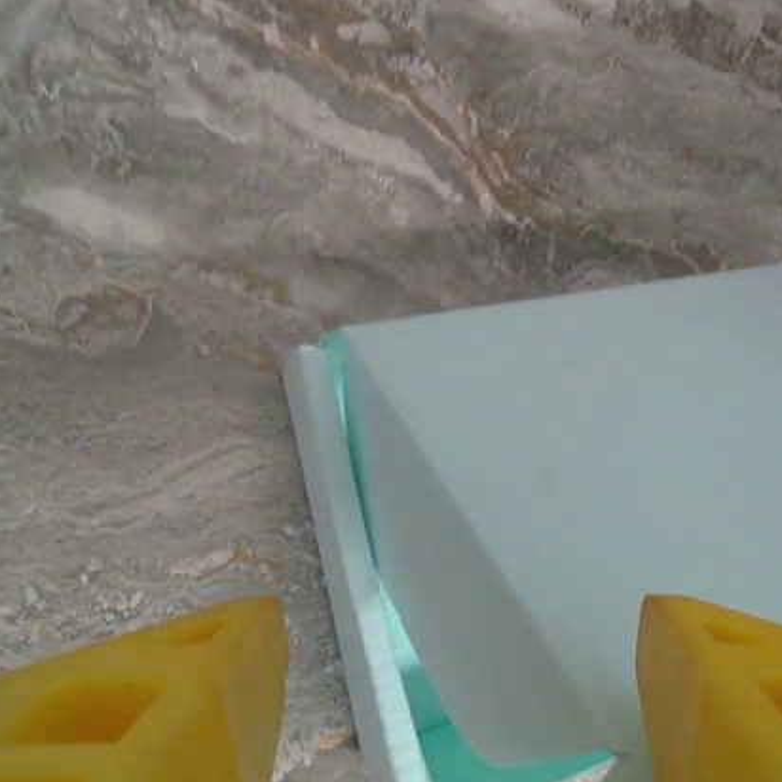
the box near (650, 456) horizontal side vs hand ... Right.
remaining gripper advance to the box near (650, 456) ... 56 mm.
